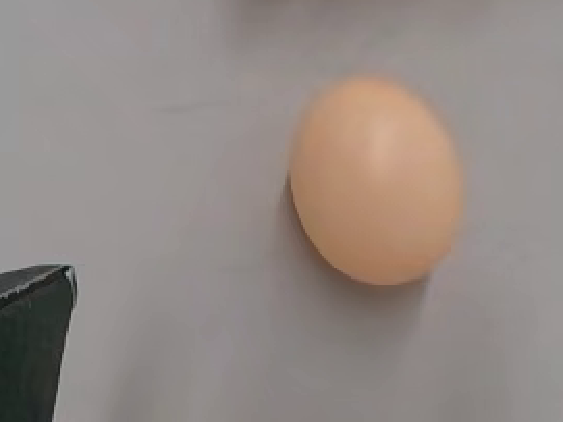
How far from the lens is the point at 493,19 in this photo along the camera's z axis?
8.49 inches

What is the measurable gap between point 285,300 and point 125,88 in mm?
61

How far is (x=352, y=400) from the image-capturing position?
0.588 ft

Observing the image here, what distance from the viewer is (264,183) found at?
190 mm

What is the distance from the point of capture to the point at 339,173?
0.17 metres

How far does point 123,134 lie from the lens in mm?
187

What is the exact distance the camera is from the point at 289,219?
0.19 m

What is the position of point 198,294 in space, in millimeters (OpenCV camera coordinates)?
(-18, 18, 180)

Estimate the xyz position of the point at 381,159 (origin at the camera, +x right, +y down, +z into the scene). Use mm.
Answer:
(21, -11, 170)

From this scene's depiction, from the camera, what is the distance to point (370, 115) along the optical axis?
0.17m

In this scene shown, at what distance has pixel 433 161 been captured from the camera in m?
0.17

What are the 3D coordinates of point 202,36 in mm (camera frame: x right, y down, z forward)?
(-19, -42, 198)

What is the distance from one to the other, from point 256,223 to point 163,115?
3.3 cm

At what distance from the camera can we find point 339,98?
0.18 m

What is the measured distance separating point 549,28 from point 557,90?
1.8 centimetres
